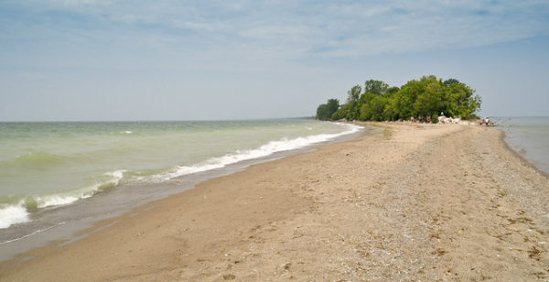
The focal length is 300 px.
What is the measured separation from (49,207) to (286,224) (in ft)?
22.0

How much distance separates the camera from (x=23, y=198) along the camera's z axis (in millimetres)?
8570

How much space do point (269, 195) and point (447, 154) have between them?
34.5 feet

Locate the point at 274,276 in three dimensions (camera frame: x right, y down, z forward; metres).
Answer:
(0.01, 1.74, 3.85)

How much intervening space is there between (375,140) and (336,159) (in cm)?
1286

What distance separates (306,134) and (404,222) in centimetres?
3799

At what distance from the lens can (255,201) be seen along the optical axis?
7.57 metres

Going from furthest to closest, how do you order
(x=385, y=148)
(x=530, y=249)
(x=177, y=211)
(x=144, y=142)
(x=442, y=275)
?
1. (x=144, y=142)
2. (x=385, y=148)
3. (x=177, y=211)
4. (x=530, y=249)
5. (x=442, y=275)

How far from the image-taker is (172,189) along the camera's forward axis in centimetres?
981

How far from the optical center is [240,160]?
54.2 ft

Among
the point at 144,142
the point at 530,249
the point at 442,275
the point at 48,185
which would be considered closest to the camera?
the point at 442,275

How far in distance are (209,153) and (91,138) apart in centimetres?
2162

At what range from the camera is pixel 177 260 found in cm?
459

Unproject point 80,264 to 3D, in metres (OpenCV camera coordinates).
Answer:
(-3.10, 1.96, 4.77)

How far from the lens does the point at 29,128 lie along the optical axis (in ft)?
234

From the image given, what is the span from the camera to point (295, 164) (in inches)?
524

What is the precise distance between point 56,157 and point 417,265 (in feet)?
60.6

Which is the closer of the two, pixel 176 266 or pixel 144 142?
pixel 176 266

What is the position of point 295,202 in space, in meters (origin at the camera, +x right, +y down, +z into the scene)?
(0.49, 1.48, 7.17)

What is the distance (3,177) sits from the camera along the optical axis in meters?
11.6

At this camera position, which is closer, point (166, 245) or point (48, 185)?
point (166, 245)

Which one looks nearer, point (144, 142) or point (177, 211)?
point (177, 211)

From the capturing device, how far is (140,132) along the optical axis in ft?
172
